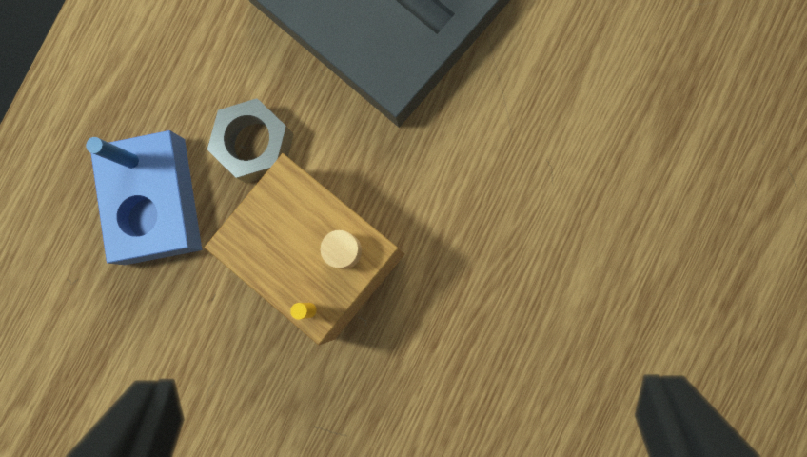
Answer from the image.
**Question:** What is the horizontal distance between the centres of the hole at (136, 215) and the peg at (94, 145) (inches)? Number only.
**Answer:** 1.2

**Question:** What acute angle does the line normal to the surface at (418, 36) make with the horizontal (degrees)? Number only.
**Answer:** 90

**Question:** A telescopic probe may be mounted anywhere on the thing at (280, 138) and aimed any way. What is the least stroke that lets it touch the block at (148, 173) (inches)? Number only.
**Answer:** 0.7

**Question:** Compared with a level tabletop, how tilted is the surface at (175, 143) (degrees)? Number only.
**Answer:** 89

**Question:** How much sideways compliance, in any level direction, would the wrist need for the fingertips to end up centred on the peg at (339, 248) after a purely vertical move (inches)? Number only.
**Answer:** 2.3

